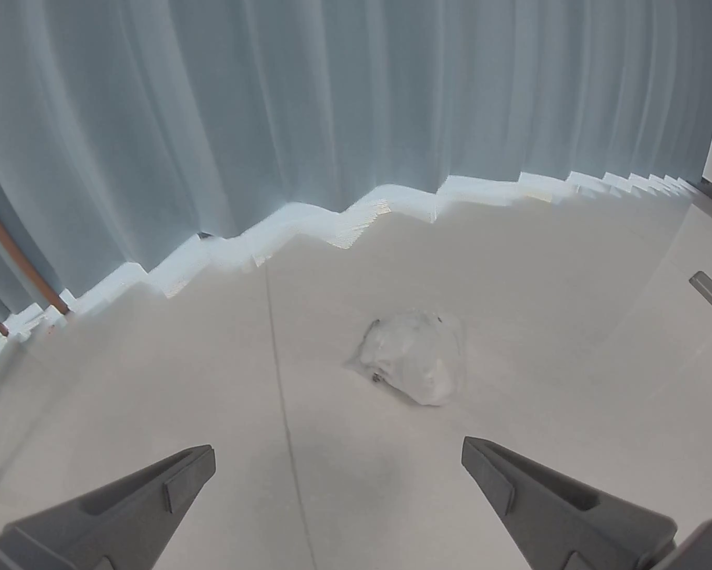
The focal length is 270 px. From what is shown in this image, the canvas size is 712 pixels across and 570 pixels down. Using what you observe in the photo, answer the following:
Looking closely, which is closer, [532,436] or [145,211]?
[532,436]

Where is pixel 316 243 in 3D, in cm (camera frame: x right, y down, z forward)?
(-7.0, -7.6, 48.6)

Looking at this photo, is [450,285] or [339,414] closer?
[339,414]

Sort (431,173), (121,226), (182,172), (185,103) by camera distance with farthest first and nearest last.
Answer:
(431,173) → (182,172) → (121,226) → (185,103)

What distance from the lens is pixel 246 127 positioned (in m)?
0.41

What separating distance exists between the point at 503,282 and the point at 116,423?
1.815 ft

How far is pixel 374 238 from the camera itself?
18.92 inches

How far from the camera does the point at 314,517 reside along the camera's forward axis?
169mm

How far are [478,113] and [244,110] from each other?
1.486ft

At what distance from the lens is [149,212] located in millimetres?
404

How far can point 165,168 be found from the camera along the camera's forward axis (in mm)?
412

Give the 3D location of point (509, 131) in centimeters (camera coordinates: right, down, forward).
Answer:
(34.4, -35.1, 52.7)

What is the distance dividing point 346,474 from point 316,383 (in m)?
0.10

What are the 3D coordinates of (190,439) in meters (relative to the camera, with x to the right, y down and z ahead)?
(-0.174, 0.158, 0.224)

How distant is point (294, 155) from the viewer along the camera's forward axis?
47.4 centimetres

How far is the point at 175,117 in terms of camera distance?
13.36 inches

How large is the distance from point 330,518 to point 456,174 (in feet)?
2.21

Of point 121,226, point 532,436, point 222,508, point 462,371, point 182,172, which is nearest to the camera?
point 222,508

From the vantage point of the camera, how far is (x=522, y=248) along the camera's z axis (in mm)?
425

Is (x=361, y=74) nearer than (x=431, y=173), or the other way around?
(x=361, y=74)

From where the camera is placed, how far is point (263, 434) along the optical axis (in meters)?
0.23

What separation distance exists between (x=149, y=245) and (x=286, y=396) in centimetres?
39.2

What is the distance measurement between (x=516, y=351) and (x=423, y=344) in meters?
0.14
